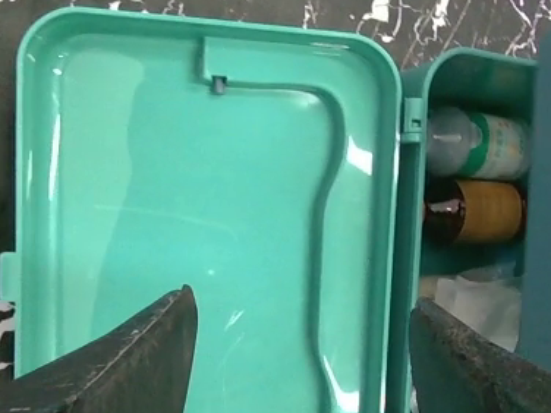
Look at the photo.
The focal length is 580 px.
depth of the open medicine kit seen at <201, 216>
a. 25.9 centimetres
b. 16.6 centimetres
a
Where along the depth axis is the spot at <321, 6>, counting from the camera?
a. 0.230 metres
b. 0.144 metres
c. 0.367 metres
c
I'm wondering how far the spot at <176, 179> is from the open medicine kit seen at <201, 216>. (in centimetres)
1.9 centimetres.
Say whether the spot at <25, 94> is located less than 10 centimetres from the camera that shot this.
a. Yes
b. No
b
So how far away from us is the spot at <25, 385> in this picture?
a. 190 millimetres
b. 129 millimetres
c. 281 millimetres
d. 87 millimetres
d
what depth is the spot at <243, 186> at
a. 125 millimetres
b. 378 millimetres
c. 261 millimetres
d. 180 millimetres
c
